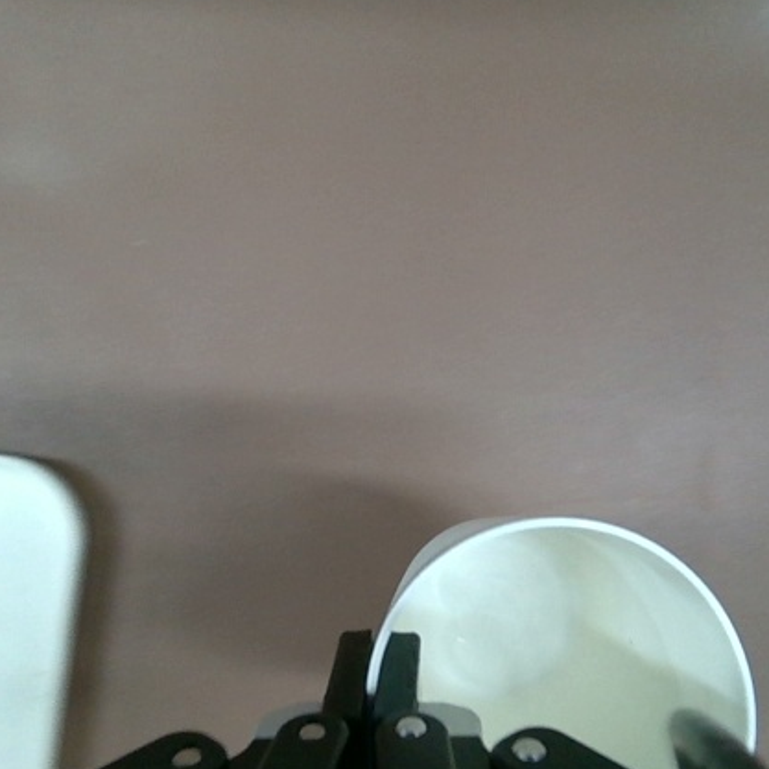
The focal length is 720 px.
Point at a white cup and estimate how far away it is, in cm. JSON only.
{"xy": [565, 624], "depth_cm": 20.7}
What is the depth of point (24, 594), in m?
0.282
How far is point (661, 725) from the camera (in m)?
0.177
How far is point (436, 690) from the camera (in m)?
0.210
